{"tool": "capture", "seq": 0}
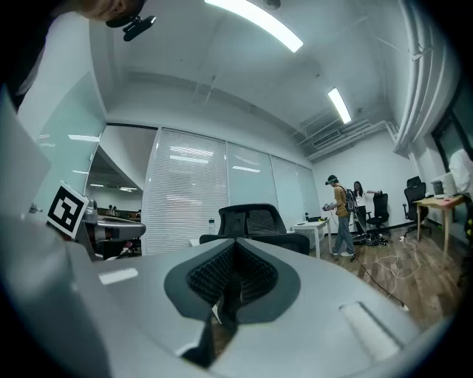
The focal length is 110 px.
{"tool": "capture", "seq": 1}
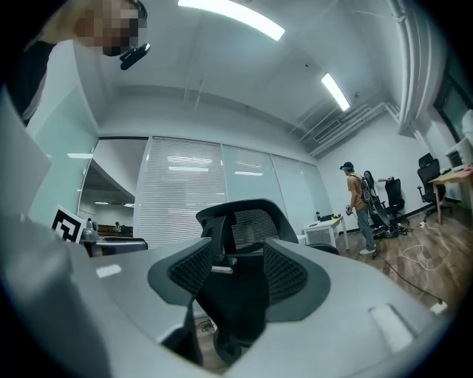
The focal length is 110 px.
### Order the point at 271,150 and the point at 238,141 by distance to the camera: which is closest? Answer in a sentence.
Looking at the point at 271,150 and the point at 238,141, what sits nearer the lens is the point at 238,141.

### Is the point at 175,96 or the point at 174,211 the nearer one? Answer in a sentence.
Weighing the point at 175,96 against the point at 174,211 for camera distance, the nearer is the point at 174,211.

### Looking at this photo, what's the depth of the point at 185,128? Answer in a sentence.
The distance between the lens and the point at 185,128 is 161 cm.

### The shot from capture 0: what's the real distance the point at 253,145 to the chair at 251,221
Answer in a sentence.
The 3D distance between the point at 253,145 and the chair at 251,221 comes to 205 cm.

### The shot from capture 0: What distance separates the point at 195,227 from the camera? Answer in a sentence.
The distance between the lens and the point at 195,227 is 134 cm.

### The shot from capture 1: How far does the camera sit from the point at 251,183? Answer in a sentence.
The distance from the camera to the point at 251,183 is 177 cm.

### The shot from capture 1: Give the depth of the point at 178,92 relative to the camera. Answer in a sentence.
The depth of the point at 178,92 is 168 cm.

